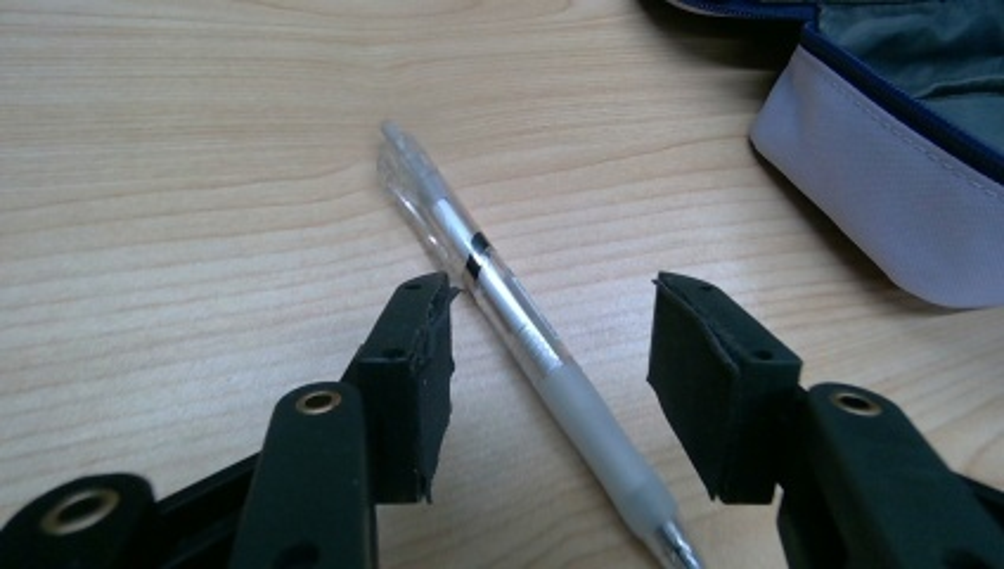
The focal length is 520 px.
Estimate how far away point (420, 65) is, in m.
0.191
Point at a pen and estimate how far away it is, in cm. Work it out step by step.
Position in the image: (441, 219)
Edges: (519, 361), (555, 335)
Size in the image = sqrt((555 - 519)^2 + (361 - 335)^2) = 44 px
True size ≈ 1.1 cm
Distance from the camera = focal length * true size / size in the image = 520 * 1.1 / 44 = 13.0 cm
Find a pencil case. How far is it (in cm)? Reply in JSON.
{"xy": [879, 122], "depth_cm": 14.4}
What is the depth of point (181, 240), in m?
0.136
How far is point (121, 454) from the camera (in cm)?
10.7
